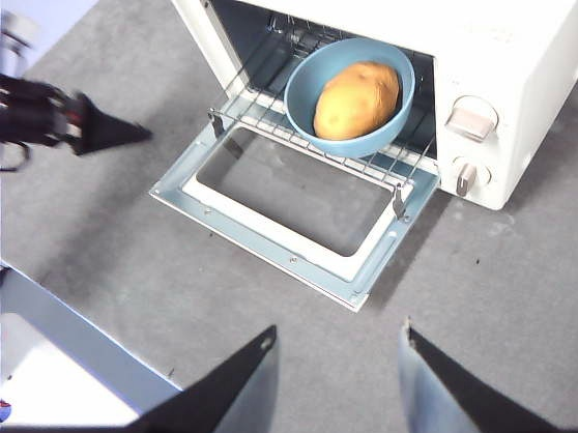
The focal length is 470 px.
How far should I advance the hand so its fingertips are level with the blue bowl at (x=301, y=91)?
35.6 cm

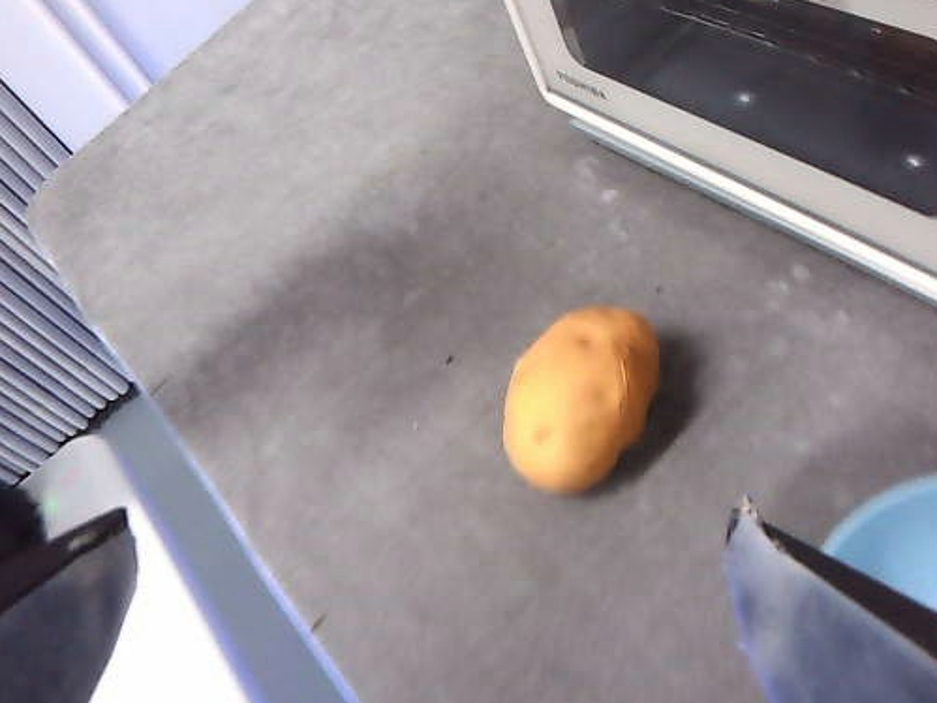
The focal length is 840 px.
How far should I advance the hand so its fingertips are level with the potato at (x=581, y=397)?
23.3 cm

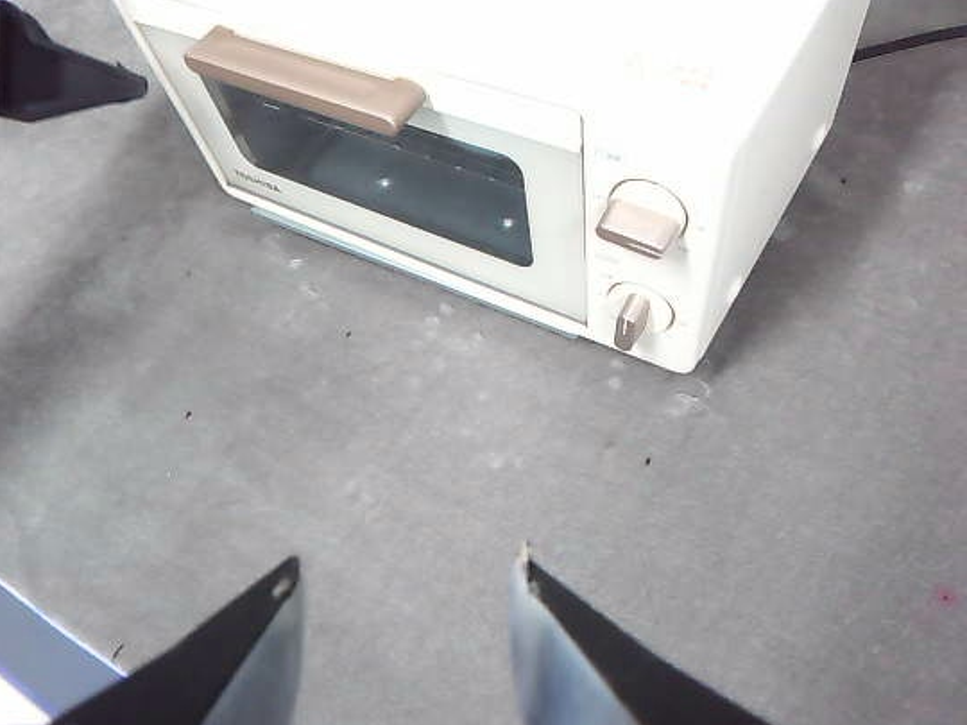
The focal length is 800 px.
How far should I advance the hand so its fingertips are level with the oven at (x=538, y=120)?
26.2 cm

